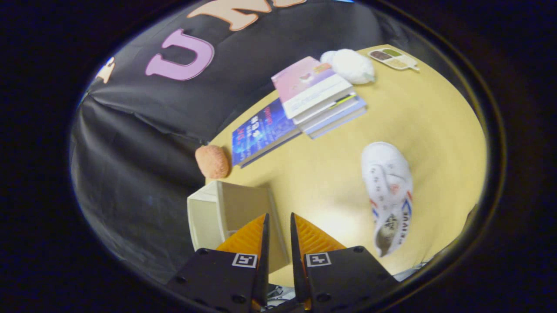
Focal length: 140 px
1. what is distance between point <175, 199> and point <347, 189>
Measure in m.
0.799
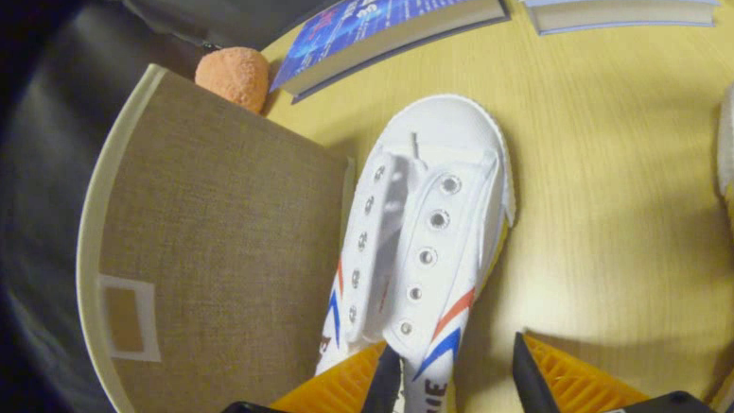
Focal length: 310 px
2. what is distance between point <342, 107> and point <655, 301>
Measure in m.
0.305
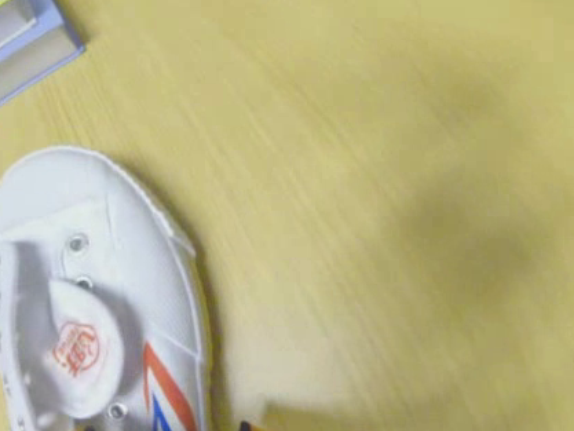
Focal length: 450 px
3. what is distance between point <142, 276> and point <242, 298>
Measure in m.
0.051
